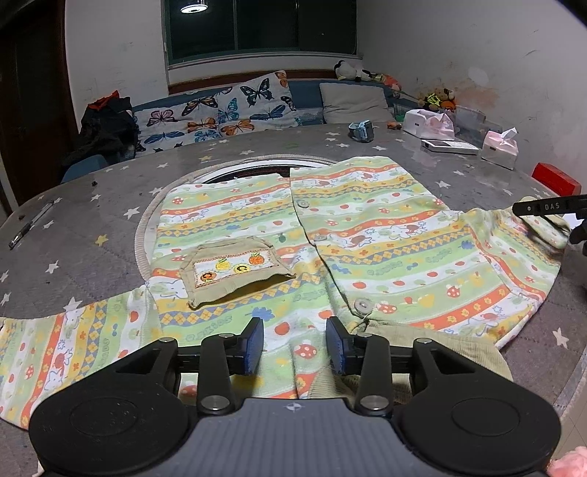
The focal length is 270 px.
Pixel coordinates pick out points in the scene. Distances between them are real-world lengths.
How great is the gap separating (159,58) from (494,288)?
2273 millimetres

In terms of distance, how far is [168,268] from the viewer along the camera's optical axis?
0.695 feet

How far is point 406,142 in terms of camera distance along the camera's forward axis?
52.8 centimetres

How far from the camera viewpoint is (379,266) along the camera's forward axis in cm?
21.7

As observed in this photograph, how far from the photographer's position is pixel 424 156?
1.500 ft

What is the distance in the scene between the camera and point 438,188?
347 mm

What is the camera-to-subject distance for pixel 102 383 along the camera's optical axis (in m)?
0.057

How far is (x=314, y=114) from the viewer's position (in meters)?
1.963

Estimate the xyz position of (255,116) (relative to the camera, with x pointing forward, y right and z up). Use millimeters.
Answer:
(1727, -275, 998)

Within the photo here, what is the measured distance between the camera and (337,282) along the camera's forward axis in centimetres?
18.5

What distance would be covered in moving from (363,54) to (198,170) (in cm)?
310.1

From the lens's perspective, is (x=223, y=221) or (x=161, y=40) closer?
(x=223, y=221)

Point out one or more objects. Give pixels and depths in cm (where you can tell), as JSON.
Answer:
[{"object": "pen", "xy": [31, 224]}, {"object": "tan chest pocket", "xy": [235, 268], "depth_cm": 22.2}, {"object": "grey star-patterned table", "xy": [110, 220], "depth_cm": 30.2}]

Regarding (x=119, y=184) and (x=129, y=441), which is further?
(x=119, y=184)

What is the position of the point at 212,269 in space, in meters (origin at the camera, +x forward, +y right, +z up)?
(0.220, -0.068, -0.009)

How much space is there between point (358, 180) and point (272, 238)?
0.523ft

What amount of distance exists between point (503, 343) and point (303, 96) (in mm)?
2176

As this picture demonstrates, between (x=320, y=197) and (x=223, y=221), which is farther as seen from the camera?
(x=320, y=197)
